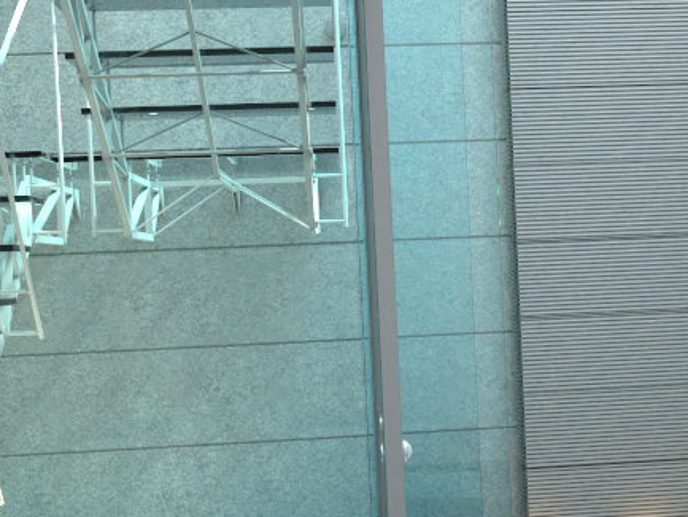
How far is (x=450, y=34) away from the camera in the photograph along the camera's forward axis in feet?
13.2

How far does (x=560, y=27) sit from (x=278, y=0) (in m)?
1.68

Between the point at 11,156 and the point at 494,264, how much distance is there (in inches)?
68.1

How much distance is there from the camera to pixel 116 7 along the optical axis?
4484mm

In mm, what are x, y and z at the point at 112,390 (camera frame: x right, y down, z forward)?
(-940, 542, 5881)

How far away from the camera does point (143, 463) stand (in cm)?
588

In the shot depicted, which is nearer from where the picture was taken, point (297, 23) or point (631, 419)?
point (297, 23)

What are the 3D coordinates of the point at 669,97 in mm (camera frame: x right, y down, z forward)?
(1339, -664, 5730)

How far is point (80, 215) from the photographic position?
588 centimetres

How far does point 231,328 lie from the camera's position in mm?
5885

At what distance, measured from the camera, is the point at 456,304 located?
400cm

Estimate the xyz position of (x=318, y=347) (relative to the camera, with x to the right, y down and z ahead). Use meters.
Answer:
(-0.10, 0.37, 5.88)

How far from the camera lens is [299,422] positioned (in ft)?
19.3

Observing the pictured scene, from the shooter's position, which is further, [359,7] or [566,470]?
[566,470]

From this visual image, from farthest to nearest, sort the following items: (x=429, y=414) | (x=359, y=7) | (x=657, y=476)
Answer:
(x=657, y=476)
(x=429, y=414)
(x=359, y=7)

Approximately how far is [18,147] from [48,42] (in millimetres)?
440

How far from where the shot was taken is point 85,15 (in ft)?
14.1

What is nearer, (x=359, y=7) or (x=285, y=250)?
(x=359, y=7)

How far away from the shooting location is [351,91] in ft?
16.5

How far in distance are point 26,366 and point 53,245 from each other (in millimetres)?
502

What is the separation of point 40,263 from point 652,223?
8.19 ft

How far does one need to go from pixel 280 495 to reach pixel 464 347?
2.10 meters

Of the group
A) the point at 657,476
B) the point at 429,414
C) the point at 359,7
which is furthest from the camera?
the point at 657,476
